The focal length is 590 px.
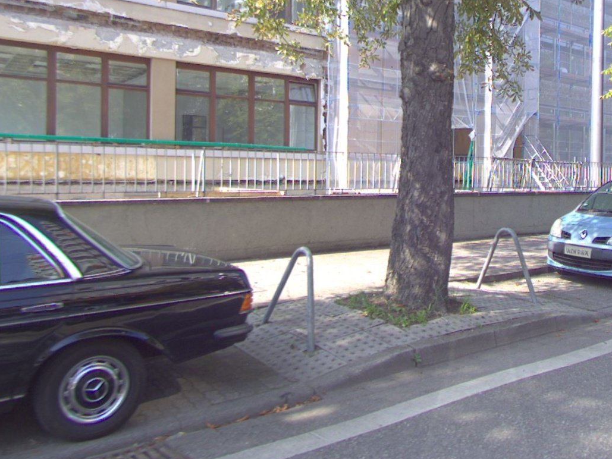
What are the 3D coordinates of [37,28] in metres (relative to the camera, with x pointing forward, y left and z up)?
(16.06, 6.95, 5.09)

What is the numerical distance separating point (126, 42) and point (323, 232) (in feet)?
33.2

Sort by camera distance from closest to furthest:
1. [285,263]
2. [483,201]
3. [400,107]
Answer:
1. [285,263]
2. [483,201]
3. [400,107]

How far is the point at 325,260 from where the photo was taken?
30.9 feet

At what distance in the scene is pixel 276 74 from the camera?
19.8 m

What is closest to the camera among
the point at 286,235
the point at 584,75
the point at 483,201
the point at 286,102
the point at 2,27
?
the point at 286,235

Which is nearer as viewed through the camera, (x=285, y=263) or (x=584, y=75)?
(x=285, y=263)

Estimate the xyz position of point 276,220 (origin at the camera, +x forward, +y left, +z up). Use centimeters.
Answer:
(985, 46, 14)

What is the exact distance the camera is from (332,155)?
20.2 meters

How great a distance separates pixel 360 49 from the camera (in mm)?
9970

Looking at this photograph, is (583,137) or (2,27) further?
(583,137)

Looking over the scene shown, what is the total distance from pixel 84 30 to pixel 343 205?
404 inches

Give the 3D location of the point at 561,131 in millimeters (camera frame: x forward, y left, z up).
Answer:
(25402, -11592, 4246)

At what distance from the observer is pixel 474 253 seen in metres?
10.2

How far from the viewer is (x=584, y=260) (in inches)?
325

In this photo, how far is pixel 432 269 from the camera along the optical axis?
8.63 meters

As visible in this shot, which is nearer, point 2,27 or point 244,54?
point 2,27

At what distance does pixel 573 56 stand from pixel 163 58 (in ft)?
60.4

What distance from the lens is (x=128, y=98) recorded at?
23832 mm

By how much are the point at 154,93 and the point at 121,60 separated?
1.38 meters

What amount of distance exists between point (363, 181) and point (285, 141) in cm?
991

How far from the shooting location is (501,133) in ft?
84.7

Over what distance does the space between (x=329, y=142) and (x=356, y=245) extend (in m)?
10.2
